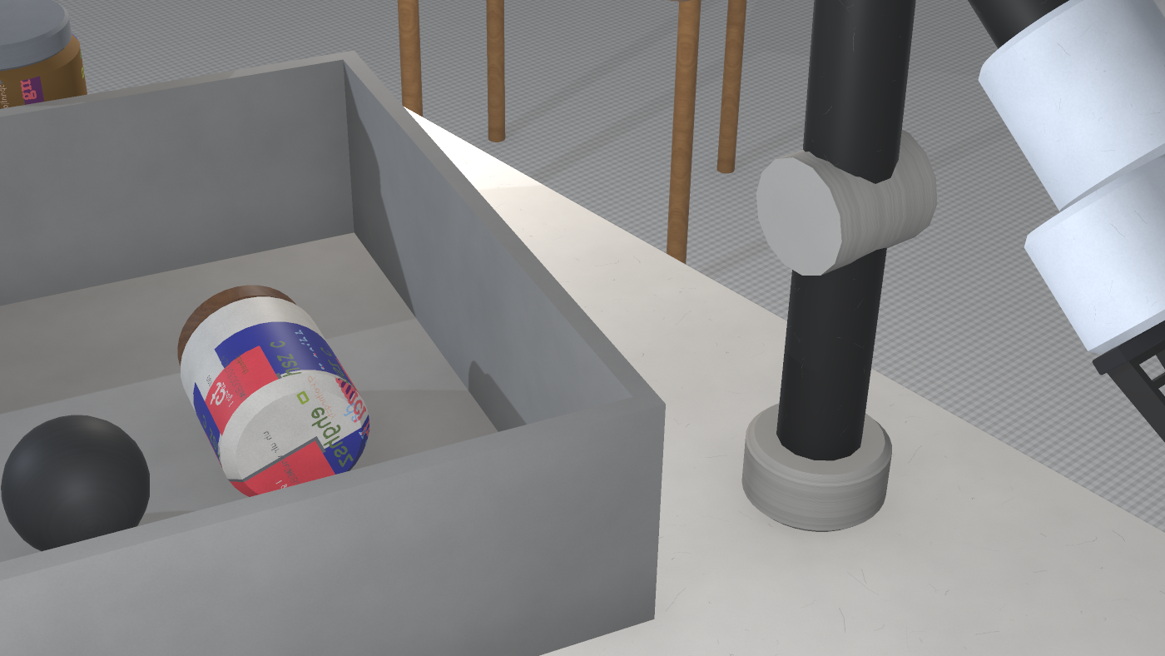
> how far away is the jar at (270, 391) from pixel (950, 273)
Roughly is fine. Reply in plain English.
Around 1.77 m, point to point.
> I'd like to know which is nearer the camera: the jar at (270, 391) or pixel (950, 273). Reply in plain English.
Closer: the jar at (270, 391)
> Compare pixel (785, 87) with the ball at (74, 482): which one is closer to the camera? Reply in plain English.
The ball at (74, 482) is closer to the camera.
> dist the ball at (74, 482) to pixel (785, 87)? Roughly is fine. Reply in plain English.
About 2.32 m.
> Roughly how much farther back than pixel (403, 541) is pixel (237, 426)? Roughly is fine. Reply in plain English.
Around 0.11 m, I think.
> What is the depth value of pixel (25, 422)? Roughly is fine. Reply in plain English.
I'd estimate 0.89 m.
